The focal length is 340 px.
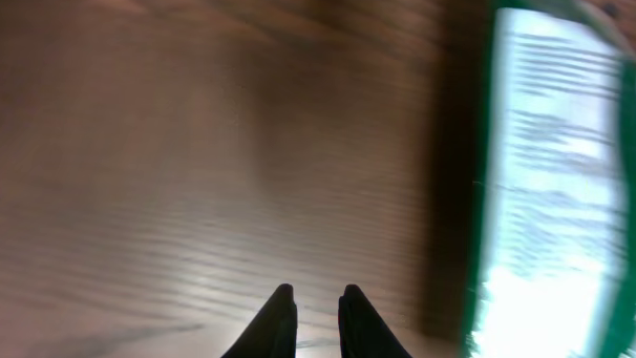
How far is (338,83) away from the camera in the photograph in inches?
8.47

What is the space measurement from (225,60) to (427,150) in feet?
0.460

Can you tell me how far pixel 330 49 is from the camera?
0.213 metres

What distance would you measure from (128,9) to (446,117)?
0.674ft

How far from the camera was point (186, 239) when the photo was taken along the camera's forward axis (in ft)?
0.678

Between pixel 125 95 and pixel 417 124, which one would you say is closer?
pixel 125 95

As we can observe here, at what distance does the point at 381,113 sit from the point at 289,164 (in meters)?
0.068

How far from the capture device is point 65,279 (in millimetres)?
198

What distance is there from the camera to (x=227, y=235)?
0.210 metres

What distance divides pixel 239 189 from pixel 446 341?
176 mm

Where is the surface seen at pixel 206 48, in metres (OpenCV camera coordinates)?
(-0.067, -0.077, 0.202)

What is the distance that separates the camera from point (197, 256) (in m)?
0.208

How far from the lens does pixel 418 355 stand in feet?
0.765

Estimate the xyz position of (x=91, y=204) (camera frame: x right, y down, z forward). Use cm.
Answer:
(-13.3, 1.5, 19.8)

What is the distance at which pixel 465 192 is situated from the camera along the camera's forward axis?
0.232 metres

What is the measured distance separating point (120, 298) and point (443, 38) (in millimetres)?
261

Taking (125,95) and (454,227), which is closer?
(125,95)

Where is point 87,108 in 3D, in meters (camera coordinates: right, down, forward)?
(-0.133, -0.041, 0.195)

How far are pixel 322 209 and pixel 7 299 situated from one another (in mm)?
191

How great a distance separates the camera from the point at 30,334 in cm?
19.6

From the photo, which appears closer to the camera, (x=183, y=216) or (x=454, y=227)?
(x=183, y=216)
